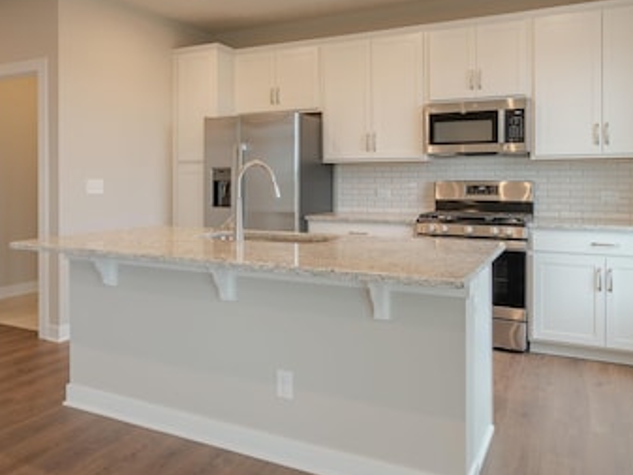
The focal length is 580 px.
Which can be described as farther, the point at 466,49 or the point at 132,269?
the point at 466,49

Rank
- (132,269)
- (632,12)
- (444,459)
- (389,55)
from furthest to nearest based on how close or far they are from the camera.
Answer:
1. (389,55)
2. (632,12)
3. (132,269)
4. (444,459)

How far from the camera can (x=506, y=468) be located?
2538 millimetres

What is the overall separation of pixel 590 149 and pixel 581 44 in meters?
0.73

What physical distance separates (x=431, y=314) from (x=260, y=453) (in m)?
0.99

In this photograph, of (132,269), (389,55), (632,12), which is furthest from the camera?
(389,55)

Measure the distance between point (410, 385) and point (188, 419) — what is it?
1.10 meters

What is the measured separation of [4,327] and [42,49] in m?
2.24

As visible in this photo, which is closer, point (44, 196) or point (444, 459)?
point (444, 459)

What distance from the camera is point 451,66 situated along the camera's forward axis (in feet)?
14.6

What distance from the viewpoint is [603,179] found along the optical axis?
441cm

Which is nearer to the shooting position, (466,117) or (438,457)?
(438,457)

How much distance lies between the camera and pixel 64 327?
4.32 meters

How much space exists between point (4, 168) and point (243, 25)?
9.36 ft

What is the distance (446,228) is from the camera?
4283mm

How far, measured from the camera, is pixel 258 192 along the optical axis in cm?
485

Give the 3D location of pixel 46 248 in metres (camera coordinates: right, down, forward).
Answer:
(-1.21, 0.05, 2.55)

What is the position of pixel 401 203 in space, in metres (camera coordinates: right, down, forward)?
(0.71, -0.30, 5.06)

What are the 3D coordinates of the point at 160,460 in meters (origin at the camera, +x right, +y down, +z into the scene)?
(-0.67, 0.95, 2.54)

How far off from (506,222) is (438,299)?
7.17 ft

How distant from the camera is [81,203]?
4.35m

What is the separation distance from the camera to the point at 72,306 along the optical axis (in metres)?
3.08

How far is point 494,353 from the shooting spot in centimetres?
418
